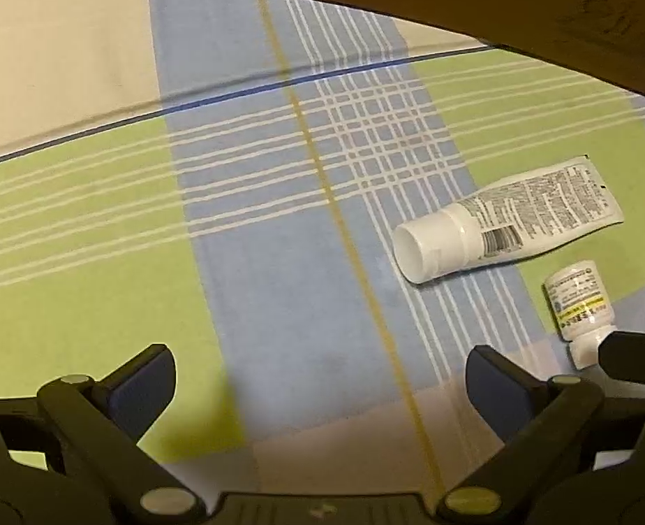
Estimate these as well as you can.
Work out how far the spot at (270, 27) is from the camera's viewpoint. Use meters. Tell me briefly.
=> The spot at (270, 27) is at a depth of 0.285 meters.
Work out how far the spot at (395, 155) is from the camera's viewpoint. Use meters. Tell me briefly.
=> The spot at (395, 155) is at a depth of 0.265 meters.
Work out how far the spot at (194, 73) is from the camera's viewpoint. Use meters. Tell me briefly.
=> The spot at (194, 73) is at a depth of 0.270 meters.
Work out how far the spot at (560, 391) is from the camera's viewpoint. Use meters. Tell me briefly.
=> The spot at (560, 391) is at a depth of 0.096 meters.
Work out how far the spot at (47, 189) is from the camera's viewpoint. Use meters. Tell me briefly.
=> The spot at (47, 189) is at a depth of 0.240 meters.
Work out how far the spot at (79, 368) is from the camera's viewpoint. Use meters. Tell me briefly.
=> The spot at (79, 368) is at a depth of 0.213 meters.
